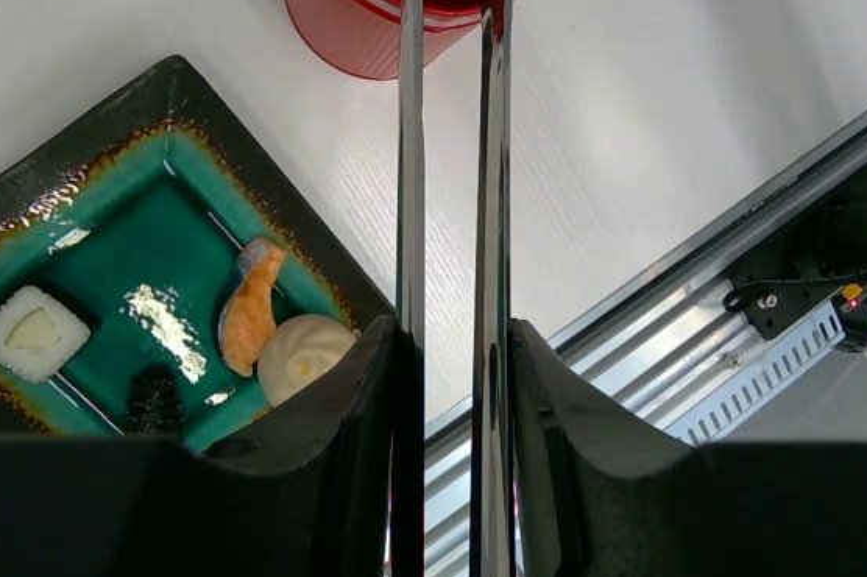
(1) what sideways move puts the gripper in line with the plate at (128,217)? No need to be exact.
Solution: left: 18 centimeters
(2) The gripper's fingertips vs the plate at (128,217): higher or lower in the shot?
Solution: lower
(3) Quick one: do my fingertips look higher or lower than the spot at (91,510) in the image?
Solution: higher
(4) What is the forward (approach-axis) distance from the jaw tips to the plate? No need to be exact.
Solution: 14 centimeters
